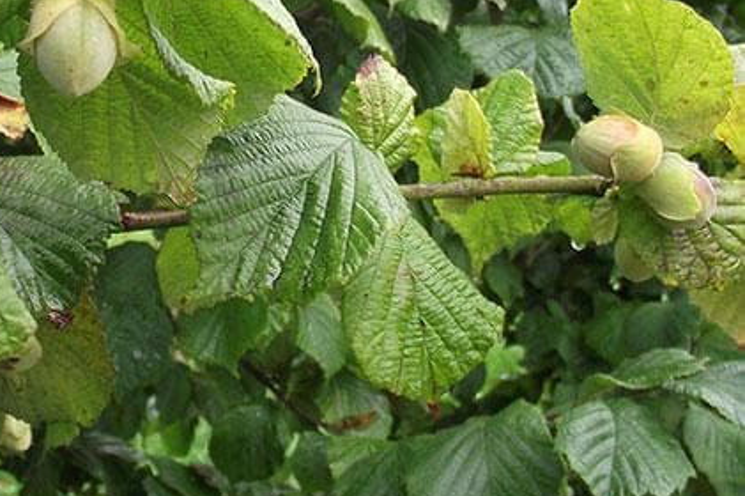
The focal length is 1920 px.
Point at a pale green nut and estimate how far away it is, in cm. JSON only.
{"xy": [75, 34], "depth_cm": 34.7}
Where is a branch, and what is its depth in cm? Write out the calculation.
Position in the image: (427, 192)
Edge pixels: (122, 220), (611, 181)
Size in pixels = √((611 - 122)² + (220 - 181)²) = 491 px
True size ≈ 12.0 cm
Distance = focal length · true size / size in pixels = 1920 · 12.0 / 491 = 46.9 cm
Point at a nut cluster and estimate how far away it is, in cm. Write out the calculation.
Position in the image: (646, 169)
Edge pixels: (584, 124), (710, 215)
Size in pixels = √((710 - 584)² + (215 - 124)²) = 155 px
True size ≈ 3.6 cm
Distance = focal length · true size / size in pixels = 1920 · 3.6 / 155 = 44.6 cm
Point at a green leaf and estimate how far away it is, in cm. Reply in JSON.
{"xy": [207, 0], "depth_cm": 36.7}
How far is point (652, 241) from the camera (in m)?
0.458
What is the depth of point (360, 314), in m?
0.469
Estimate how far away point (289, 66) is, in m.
0.379
